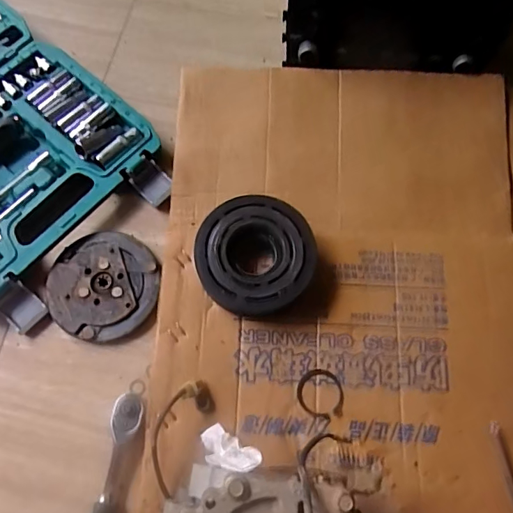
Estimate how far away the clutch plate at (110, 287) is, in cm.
42.1
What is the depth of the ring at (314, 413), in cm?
39.1
